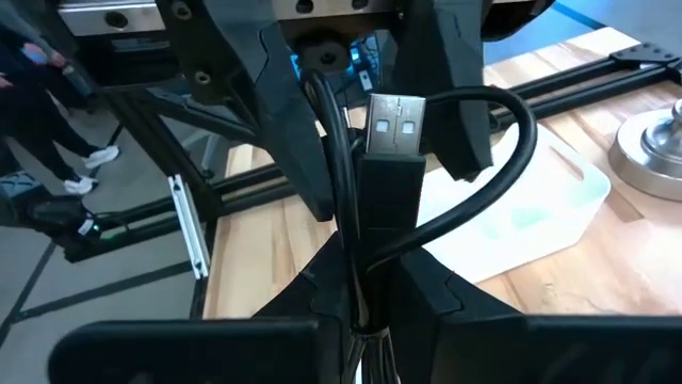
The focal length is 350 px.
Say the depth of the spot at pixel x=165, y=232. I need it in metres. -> It's 0.570m away.
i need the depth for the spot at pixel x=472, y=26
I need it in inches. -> Its depth is about 3.9in.
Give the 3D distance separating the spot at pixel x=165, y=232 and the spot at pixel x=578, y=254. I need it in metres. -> Around 0.580m, point to point.
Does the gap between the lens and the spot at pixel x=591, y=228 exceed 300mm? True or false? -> True.
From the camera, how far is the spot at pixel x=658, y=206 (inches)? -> Estimated at 15.0in.
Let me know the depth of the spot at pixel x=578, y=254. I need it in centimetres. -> 36.9cm from the camera.
